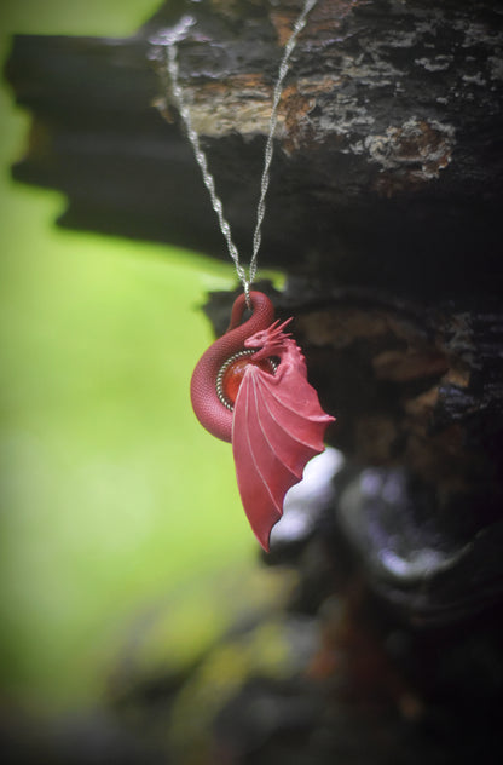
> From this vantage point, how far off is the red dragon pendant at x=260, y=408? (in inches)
The camera sees the red dragon pendant at x=260, y=408 at a depth of 5.0 inches.
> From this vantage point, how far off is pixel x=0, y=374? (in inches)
The camera sees pixel x=0, y=374 at a depth of 6.9 inches.
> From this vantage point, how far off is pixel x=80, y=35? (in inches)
The camera sees pixel x=80, y=35 at a depth of 6.2 inches.
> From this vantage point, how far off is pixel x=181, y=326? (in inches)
The camera sees pixel x=181, y=326 at a depth of 6.6 inches.
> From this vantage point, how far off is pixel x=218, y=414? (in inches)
The camera sees pixel x=218, y=414 at a depth of 5.2 inches.
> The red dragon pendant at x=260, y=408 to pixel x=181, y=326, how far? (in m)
The distance from the red dragon pendant at x=260, y=408 to pixel x=181, y=326 is 0.054 meters.
